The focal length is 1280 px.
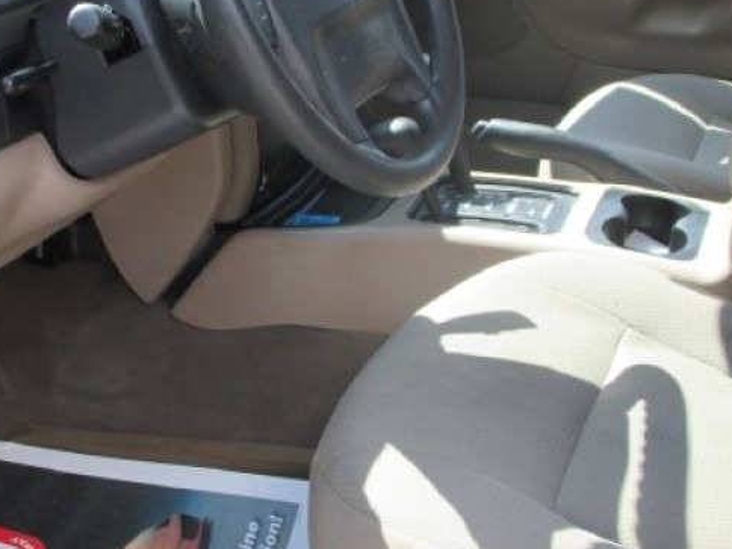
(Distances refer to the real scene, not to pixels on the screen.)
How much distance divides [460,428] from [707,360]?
0.35 meters

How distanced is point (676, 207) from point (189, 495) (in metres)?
0.79

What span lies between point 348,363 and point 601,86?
46.2 inches

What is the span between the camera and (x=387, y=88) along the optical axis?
144 centimetres

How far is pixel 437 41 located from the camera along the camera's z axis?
4.84ft

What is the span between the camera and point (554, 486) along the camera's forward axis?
3.90 ft

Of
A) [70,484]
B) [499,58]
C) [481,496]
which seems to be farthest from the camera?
[499,58]

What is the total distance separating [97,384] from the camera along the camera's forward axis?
1.91 m

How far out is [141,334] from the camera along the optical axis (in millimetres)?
1950

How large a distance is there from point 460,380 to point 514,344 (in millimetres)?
109

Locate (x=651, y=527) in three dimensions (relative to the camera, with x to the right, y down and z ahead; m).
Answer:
(0.25, 0.22, 1.14)

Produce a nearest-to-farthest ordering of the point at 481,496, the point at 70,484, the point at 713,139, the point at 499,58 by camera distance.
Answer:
the point at 481,496, the point at 70,484, the point at 713,139, the point at 499,58

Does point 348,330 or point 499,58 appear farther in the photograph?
point 499,58

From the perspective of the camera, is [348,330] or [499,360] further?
[348,330]

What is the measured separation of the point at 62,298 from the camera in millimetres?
1965

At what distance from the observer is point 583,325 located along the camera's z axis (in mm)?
1439

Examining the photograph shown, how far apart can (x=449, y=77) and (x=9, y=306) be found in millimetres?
840

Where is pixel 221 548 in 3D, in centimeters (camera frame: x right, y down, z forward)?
(-19, 35, 164)

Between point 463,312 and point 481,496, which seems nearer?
point 481,496

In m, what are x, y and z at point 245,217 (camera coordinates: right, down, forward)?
(-0.18, -0.09, 1.93)

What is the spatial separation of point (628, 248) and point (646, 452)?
558mm

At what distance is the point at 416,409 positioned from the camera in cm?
124

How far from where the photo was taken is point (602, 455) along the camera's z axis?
1.23 metres
